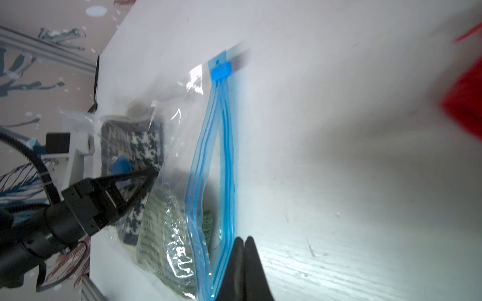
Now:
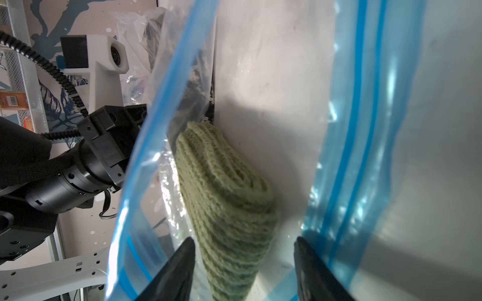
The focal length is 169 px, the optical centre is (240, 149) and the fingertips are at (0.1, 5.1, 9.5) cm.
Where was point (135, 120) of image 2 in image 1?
[103, 186]
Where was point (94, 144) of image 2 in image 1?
[74, 205]
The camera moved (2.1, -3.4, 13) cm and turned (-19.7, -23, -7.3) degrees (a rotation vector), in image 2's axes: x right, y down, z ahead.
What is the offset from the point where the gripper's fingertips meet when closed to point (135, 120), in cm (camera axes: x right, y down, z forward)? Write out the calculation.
Same point in image 1: (103, 186)
Lens distortion: small
With the camera's turn undone = (103, 186) rotated by (19.7, 23, 7.3) degrees = (192, 115)
Parallax in x = 192 − 135 = 57 px
Pixels from centre = 192 − 240 = -48 px
Depth = (focal length × move right − pixels from centre × move ahead) ÷ parallax = (169 × 2.1 − (-48) × 13) ÷ 57 = (354.9 − (-624)) ÷ 57 = 978.9 ÷ 57 = 17.2 cm
Right of the camera ≈ -10.7 cm
Down from the camera ≈ -2.7 cm
From the fingertips = (right, down, depth) − fingertips = (-10.7, -2.7, 17.2) − (0.1, 5.1, 9.5) = (-10.8, -7.8, 7.7) cm
Between the fingers? no
